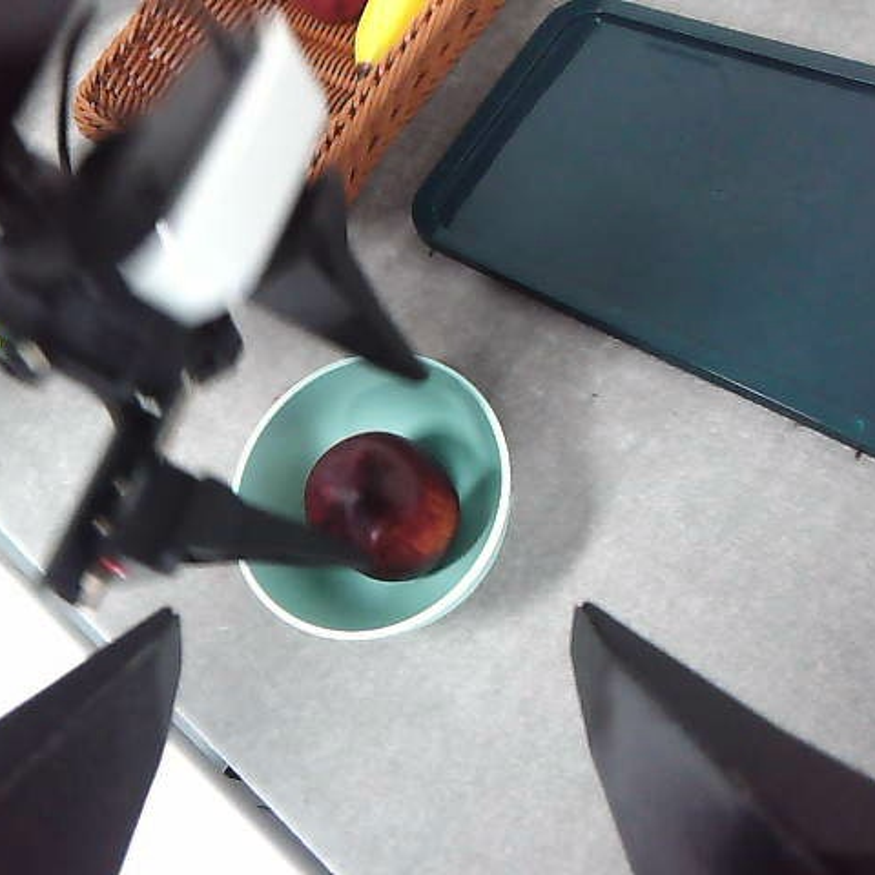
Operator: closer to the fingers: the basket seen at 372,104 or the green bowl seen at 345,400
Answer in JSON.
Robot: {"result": "green bowl"}
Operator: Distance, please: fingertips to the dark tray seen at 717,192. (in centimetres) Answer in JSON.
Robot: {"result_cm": 32.5}
